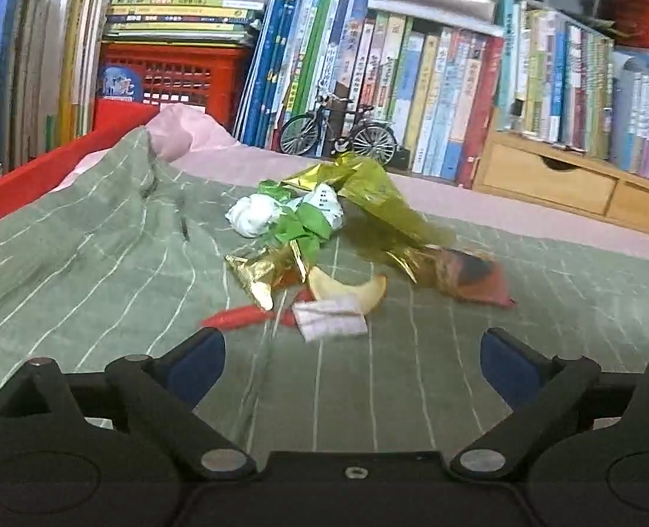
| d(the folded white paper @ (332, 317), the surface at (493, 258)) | 8.6 inches |
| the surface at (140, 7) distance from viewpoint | 19.9 inches |
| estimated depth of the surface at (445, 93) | 23.6 inches |
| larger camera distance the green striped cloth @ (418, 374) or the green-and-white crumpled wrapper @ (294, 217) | the green-and-white crumpled wrapper |
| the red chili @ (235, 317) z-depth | 10.2 inches |
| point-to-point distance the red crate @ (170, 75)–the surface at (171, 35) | 2.2 inches |
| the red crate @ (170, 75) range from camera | 21.5 inches |
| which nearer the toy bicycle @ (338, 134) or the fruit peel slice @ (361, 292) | the fruit peel slice |
